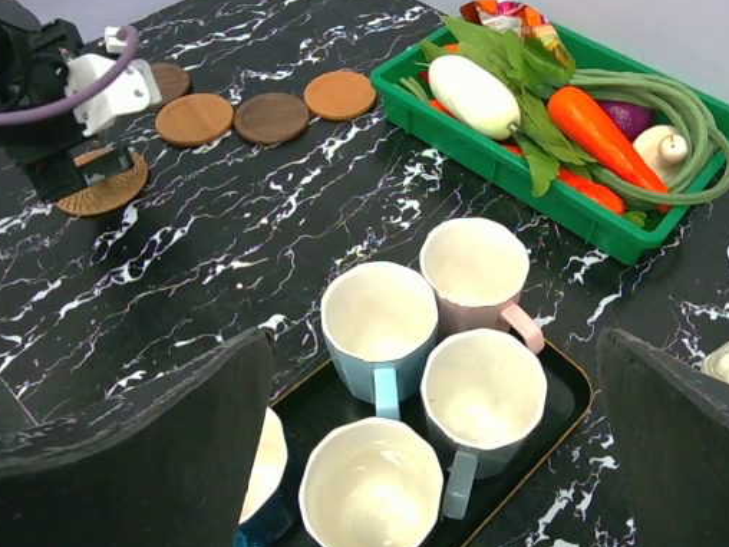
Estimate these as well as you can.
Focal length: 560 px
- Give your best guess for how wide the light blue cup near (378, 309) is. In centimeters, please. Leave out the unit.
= 7.8
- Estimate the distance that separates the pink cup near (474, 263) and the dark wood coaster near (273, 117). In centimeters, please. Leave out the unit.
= 37.1
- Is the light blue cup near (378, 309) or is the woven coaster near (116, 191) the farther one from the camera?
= woven coaster
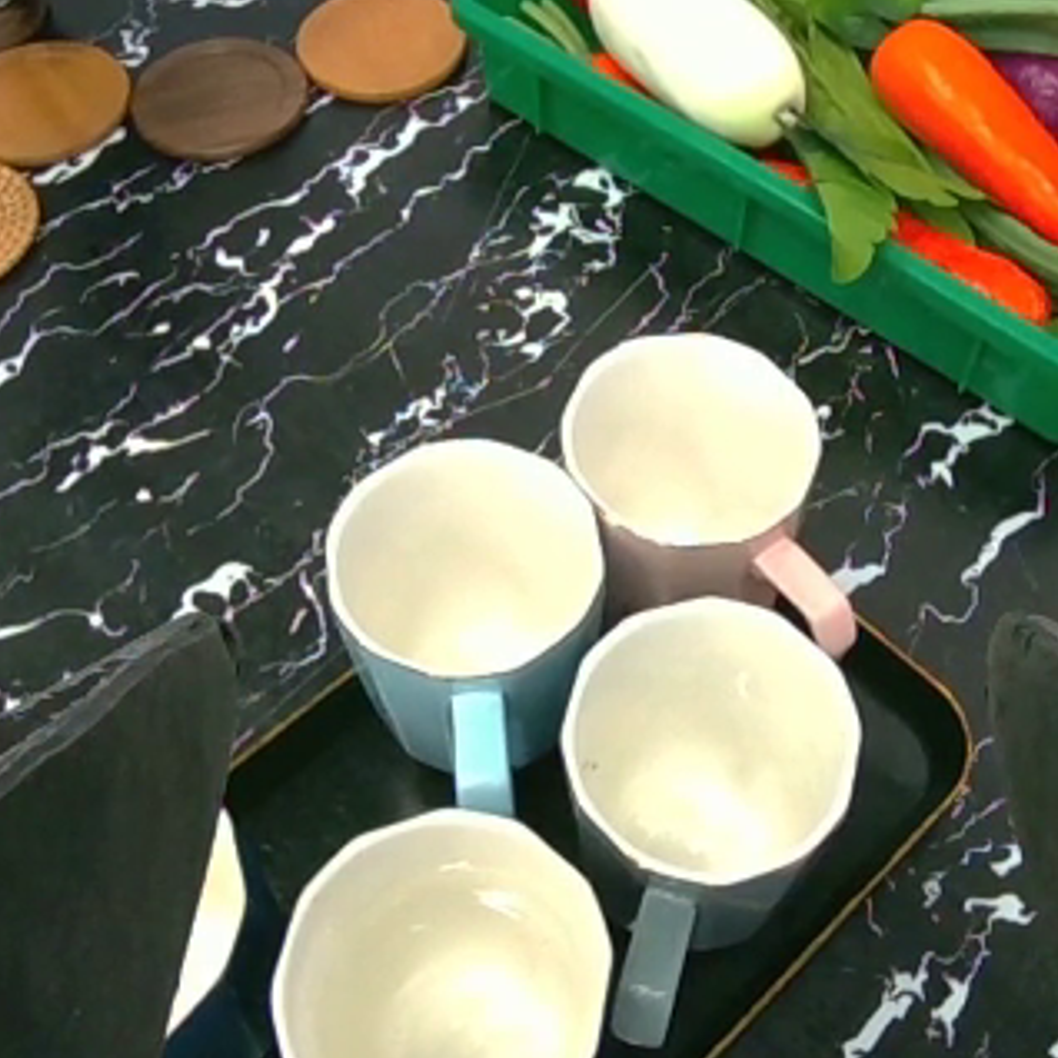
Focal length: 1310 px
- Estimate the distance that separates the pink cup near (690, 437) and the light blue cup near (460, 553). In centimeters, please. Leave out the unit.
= 8.7
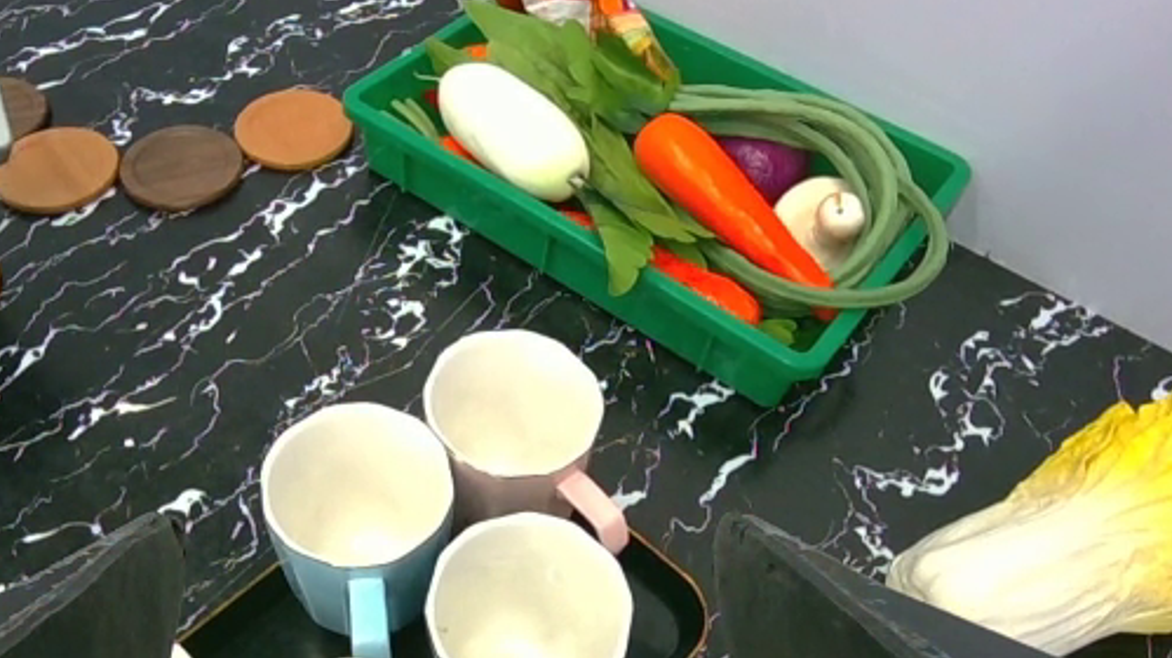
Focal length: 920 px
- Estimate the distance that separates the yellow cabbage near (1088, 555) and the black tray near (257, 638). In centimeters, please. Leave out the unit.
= 40.7
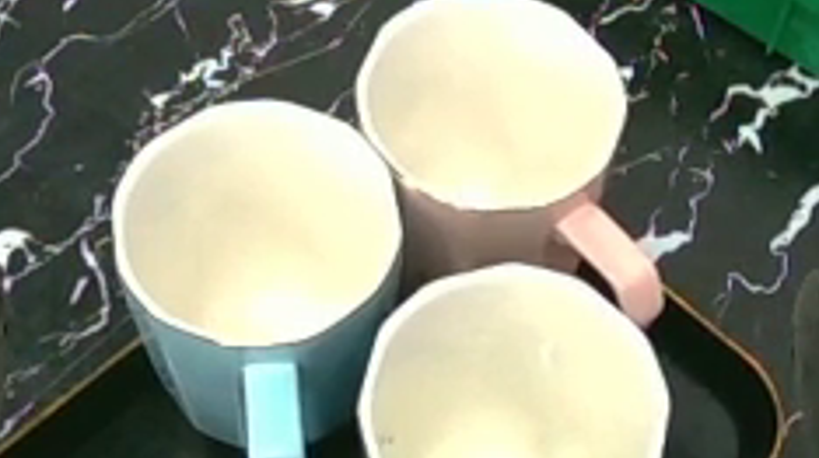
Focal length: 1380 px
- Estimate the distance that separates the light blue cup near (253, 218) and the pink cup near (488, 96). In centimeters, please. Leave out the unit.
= 8.6
